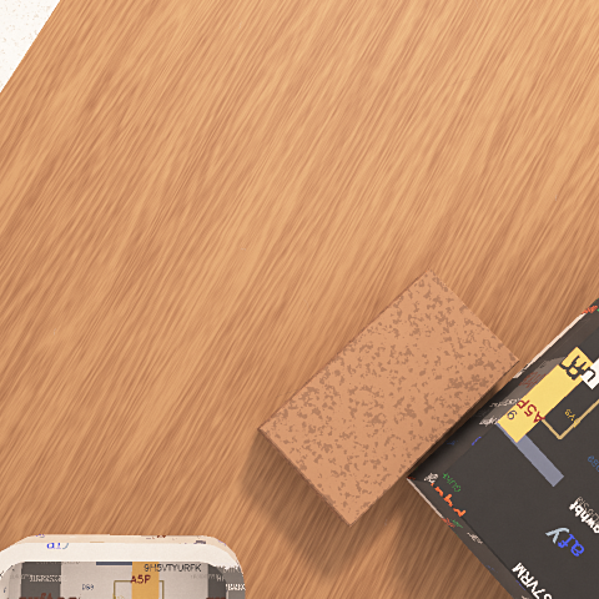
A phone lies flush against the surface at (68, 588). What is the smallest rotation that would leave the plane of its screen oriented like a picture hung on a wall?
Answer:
90°.
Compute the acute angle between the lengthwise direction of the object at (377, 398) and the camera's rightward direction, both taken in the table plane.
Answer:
44°.
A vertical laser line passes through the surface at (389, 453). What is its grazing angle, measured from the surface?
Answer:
90°.
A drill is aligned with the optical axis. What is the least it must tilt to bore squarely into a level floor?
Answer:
11°.
